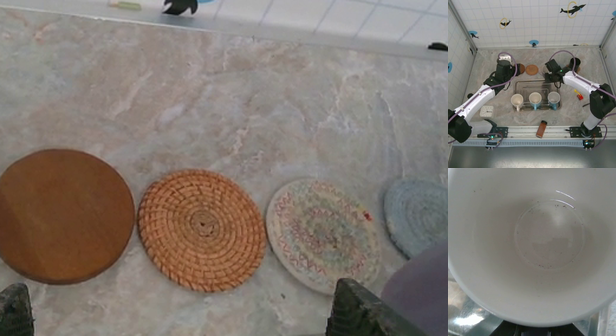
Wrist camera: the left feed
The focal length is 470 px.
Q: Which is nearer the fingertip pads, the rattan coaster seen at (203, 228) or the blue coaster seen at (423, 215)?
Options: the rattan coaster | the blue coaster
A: the rattan coaster
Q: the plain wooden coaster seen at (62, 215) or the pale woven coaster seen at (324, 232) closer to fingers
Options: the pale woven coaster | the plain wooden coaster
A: the plain wooden coaster
